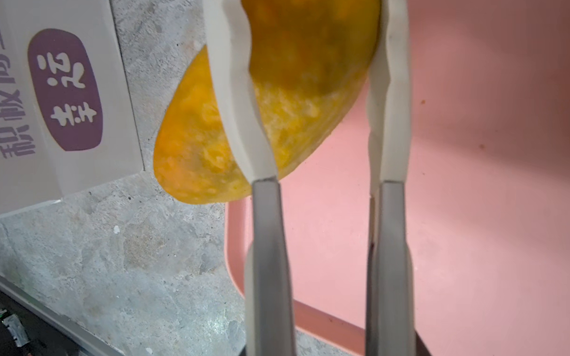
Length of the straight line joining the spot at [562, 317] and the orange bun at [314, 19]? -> Roughly 16.6 cm.
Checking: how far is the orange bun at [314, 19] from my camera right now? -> Roughly 9.5 cm.
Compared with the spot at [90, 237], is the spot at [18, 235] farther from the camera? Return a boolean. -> True
